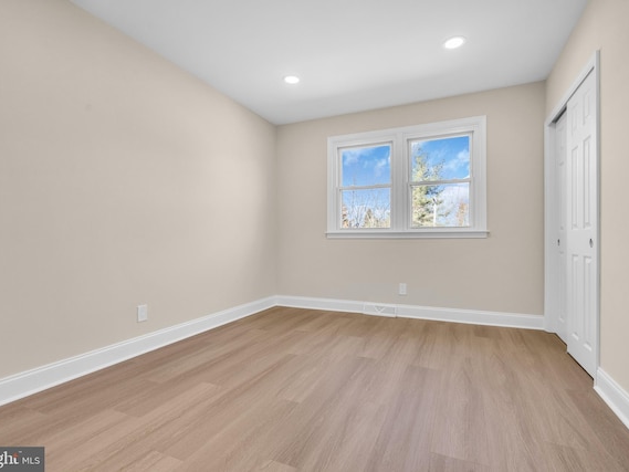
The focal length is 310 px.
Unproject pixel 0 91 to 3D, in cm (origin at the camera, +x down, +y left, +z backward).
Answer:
(-85, 184, -187)

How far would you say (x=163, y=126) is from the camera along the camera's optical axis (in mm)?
2860

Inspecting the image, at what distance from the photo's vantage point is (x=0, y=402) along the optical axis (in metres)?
1.84

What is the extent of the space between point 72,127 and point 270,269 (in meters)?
2.76

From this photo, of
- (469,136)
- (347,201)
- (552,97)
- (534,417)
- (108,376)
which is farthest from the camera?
(347,201)

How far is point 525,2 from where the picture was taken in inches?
84.1

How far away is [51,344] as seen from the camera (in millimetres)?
2084

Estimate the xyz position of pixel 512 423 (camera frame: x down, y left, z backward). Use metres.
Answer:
(0.98, -1.03, -1.59)

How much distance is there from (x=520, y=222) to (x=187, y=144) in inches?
140

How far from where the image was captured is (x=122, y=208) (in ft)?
8.27

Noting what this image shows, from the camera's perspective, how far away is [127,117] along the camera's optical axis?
2562mm

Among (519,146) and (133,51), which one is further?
(519,146)

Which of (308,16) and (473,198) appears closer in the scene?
(308,16)

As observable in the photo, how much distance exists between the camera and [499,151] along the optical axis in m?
3.38

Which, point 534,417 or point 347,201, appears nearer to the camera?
point 534,417

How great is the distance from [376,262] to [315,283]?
36.1 inches

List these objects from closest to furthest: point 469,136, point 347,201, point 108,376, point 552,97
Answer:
point 108,376
point 552,97
point 469,136
point 347,201

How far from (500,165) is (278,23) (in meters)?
2.67

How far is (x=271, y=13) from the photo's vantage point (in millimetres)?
2291

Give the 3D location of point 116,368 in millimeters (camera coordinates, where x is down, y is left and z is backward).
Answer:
(991, 1478, -2365)

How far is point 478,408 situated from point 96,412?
214 centimetres

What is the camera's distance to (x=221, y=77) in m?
3.25

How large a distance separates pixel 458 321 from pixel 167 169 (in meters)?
3.46
